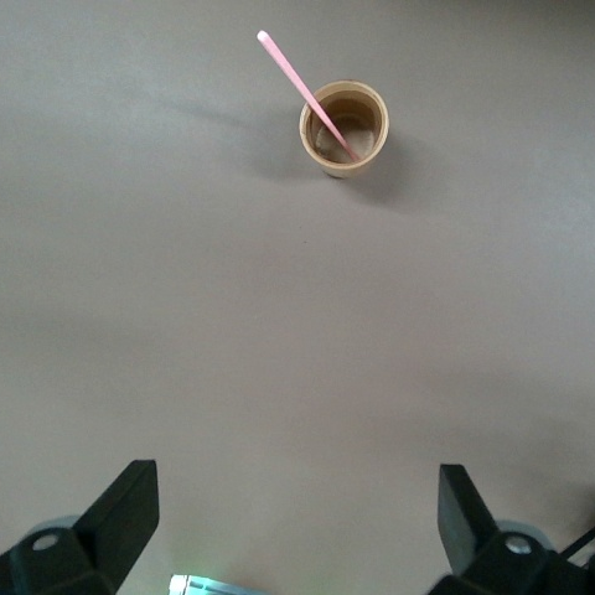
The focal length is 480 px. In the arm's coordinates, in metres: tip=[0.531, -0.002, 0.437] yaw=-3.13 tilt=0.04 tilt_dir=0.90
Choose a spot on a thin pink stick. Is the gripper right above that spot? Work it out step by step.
Thin pink stick: pixel (269, 44)
Where the gripper would land: (331, 294)
Gap right in the picture ~ -0.040 m
Gap up in the picture ~ 0.219 m
Picture right, in the arm's axes = (cos(yaw), sin(yaw)) = (cos(-3.13), sin(-3.13)) = (-1.000, -0.012)
Picture up, in the arm's axes = (-sin(yaw), cos(yaw)) = (0.012, -1.000)
Move = gap right * picture right + gap up * picture up = -0.040 * (-1.000, -0.012) + 0.219 * (0.012, -1.000) = (0.043, -0.219) m
New position = tip + move = (0.531, -0.002) + (0.043, -0.219) = (0.574, -0.221) m
Distance to move = sqrt(0.043**2 + (-0.219)**2) = 0.223 m
Lined up (within 0.02 m)? 0.223 >= 0.02, so no
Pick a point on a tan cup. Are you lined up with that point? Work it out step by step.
Tan cup: pixel (353, 105)
Where the gripper would land: (331, 294)
Gap right in the picture ~ 0.025 m
Gap up in the picture ~ 0.207 m
Picture right, in the arm's axes = (cos(yaw), sin(yaw)) = (cos(-3.13), sin(-3.13)) = (-1.000, -0.012)
Picture up, in the arm's axes = (-sin(yaw), cos(yaw)) = (0.012, -1.000)
Move = gap right * picture right + gap up * picture up = 0.025 * (-1.000, -0.012) + 0.207 * (0.012, -1.000) = (-0.023, -0.207) m
New position = tip + move = (0.531, -0.002) + (-0.023, -0.207) = (0.508, -0.209) m
Distance to move = sqrt((-0.023)**2 + (-0.207)**2) = 0.208 m
Lined up (within 0.02 m)? 0.208 >= 0.02, so no
